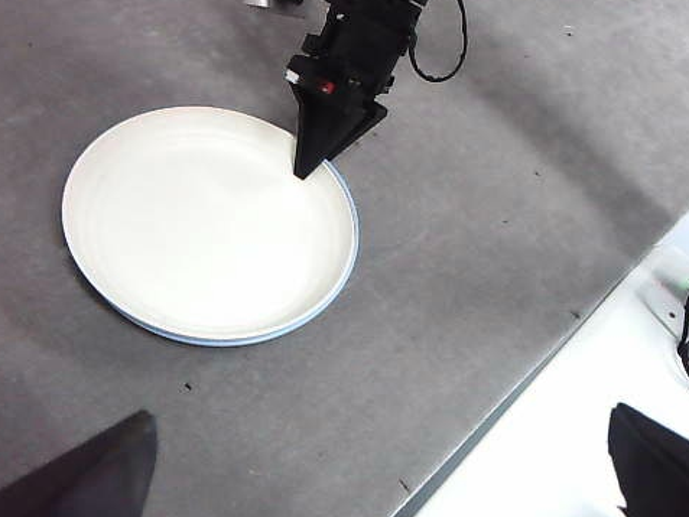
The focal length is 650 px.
the white plate at (192, 227) forward distance from tips along the tool axis: 14.7in
hand lateral shift for the white plate at (192, 227): left 5.8in
